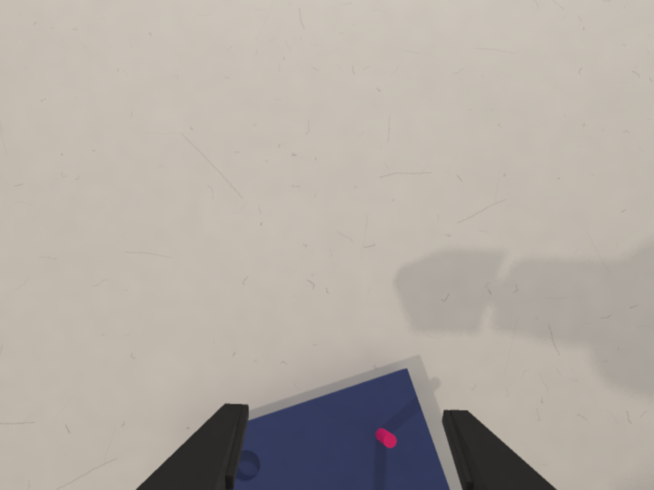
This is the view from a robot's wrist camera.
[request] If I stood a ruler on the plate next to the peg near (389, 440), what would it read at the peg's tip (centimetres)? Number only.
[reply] 2.9
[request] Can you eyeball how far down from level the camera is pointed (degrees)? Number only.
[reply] 73
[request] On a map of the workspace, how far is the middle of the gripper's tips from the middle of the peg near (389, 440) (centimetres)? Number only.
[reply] 2.8
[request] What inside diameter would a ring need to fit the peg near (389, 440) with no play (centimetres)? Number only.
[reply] 0.6
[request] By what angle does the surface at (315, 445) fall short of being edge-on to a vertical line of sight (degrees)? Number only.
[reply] 90
